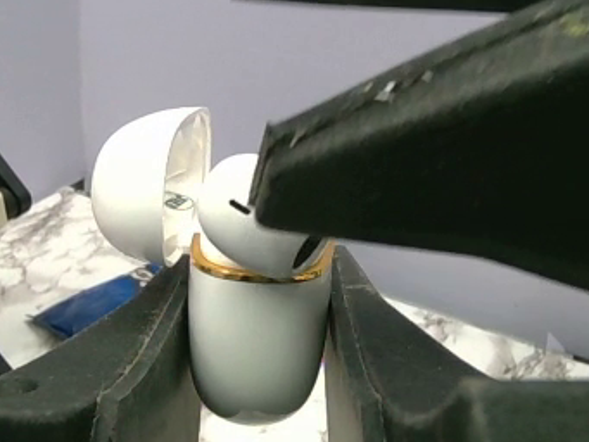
Input: Is the white case @ (253, 363) in excess of 5 centimetres from the lens?
Output: Yes
Input: What's the distance from my viewpoint to the surface at (553, 54)?
Output: Roughly 5.9 centimetres.
Input: At what distance from the camera does the surface at (572, 87) appear?
Output: It's about 6.0 centimetres away.
Input: how far between the white case @ (253, 363) and the surface at (54, 49)
Output: Looks like 85.8 centimetres.
Input: depth from camera for the surface at (102, 334)
Output: 9.5 centimetres.
Input: How much farther into the scene does the surface at (54, 49) lie than the surface at (147, 240)?
Output: 75.0 centimetres behind.
